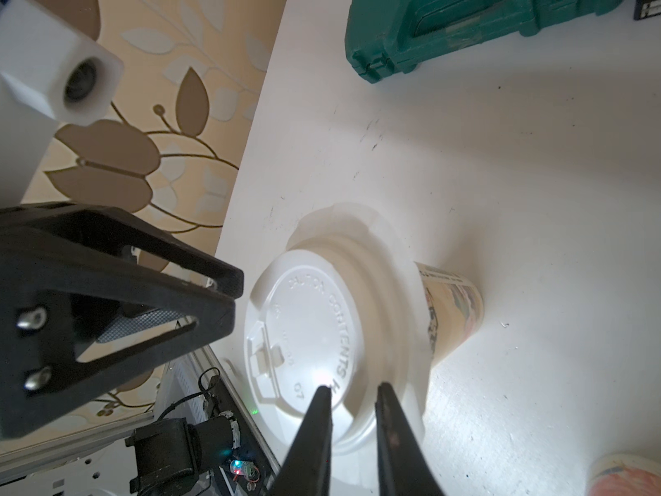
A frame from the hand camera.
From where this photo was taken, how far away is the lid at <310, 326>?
117 millimeters

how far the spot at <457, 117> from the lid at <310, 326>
258 millimeters

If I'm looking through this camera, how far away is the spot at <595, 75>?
200 millimeters

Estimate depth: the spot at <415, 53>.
280 millimeters

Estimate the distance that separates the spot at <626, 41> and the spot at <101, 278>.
350 millimeters

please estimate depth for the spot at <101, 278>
105 millimeters

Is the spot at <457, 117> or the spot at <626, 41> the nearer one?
the spot at <626, 41>

